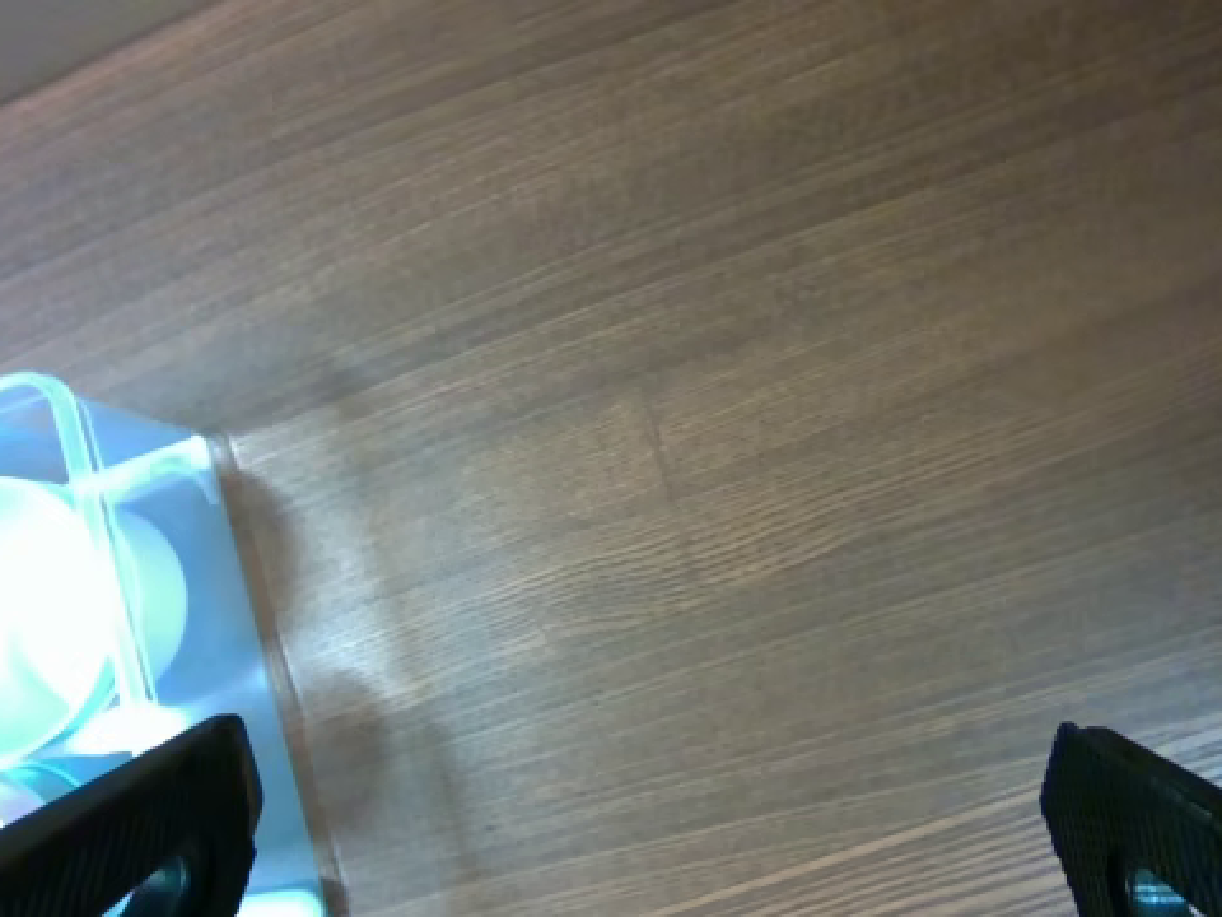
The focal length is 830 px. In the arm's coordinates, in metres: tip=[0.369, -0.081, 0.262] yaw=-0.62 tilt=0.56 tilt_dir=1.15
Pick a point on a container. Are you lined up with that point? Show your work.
Container: at (64, 640)
Going straight down, the gripper lands at: (747, 605)
Offset right in the picture ≈ -0.323 m
Offset up in the picture ≈ -0.022 m
Picture right, in the arm's axes = (cos(yaw), sin(yaw)) = (cos(-0.62), sin(-0.62)) = (0.814, -0.581)
Picture up, in the arm's axes = (-sin(yaw), cos(yaw)) = (0.581, 0.814)
Move = offset right · picture right + offset up · picture up = -0.323 · (0.814, -0.581) + (-0.022) · (0.581, 0.814) = (-0.276, 0.170) m
Goal = tip + move = (0.369, -0.081) + (-0.276, 0.170) = (0.093, 0.089) m
Distance to move = √((-0.276)² + 0.170²) = 0.324 m
Lined up (within 0.02 m)? 0.324 ≥ 0.02, so no
